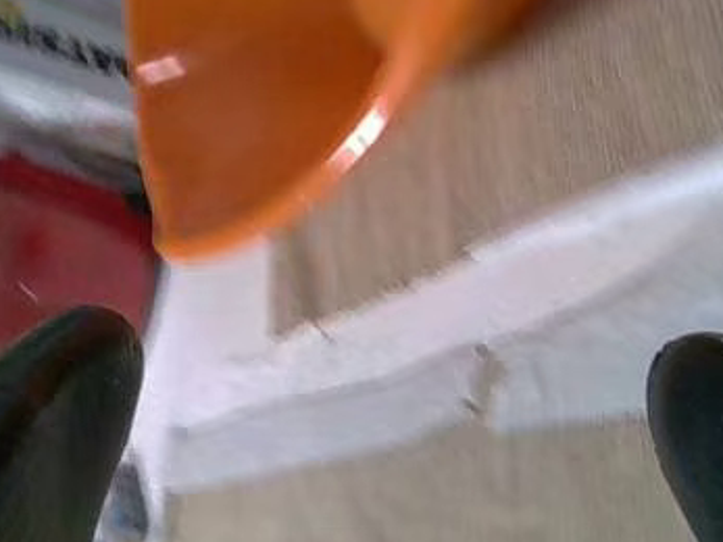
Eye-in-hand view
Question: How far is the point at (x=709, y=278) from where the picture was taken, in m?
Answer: 0.143 metres.

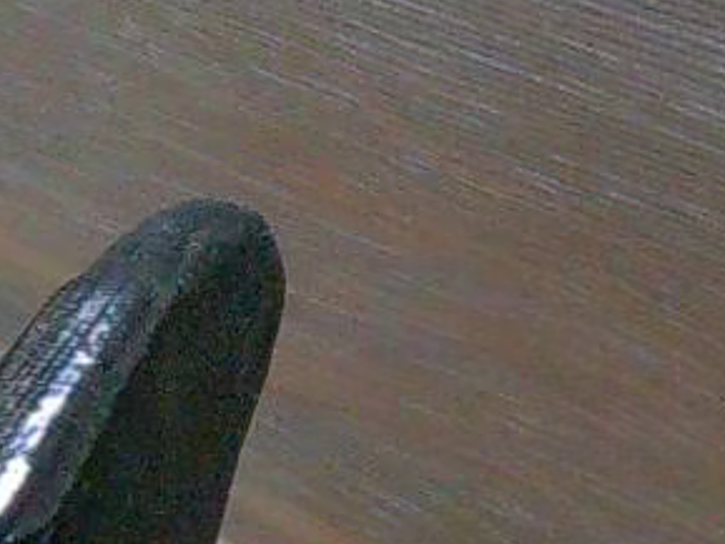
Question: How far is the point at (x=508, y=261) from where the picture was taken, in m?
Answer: 0.163 metres.

